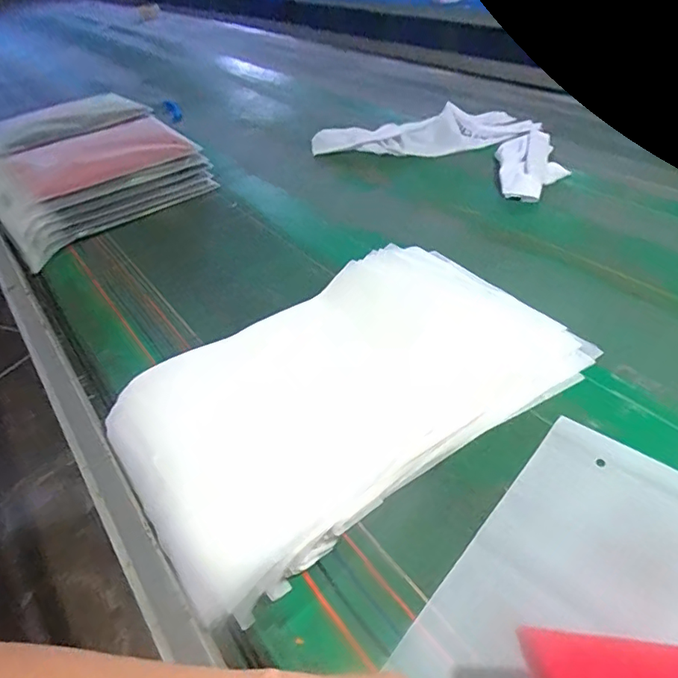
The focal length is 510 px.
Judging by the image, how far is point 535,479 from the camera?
18.56 inches

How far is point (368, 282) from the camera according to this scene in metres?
0.645

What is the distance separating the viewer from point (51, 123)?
1123mm

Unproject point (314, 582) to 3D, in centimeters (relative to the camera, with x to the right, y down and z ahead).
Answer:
(-2.0, 20.0, 41.7)

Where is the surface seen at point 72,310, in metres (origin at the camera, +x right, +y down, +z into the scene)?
(-0.549, -0.059, 1.043)

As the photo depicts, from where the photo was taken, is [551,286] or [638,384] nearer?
[638,384]

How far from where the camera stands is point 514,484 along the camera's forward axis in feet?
1.534

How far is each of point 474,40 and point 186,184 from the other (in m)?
1.398

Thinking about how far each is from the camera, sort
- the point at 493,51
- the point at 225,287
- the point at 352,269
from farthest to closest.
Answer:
the point at 493,51 → the point at 225,287 → the point at 352,269

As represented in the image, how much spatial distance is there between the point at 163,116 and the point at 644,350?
4.852 feet

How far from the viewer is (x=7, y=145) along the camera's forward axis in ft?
3.455

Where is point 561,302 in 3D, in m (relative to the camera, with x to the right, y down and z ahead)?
(0.304, -0.051, 0.695)

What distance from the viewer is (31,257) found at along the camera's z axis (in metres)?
0.898

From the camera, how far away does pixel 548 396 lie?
1.776 ft

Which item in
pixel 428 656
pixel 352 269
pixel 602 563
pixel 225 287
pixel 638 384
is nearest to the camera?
pixel 428 656

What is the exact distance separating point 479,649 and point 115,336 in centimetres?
102.8

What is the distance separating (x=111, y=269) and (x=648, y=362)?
0.963 metres

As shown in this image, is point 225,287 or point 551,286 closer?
point 551,286

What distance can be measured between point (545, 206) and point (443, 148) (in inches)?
12.69

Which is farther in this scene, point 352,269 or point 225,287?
point 225,287

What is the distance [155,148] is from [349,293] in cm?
64.3

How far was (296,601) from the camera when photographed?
410 mm

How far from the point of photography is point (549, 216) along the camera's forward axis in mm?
849
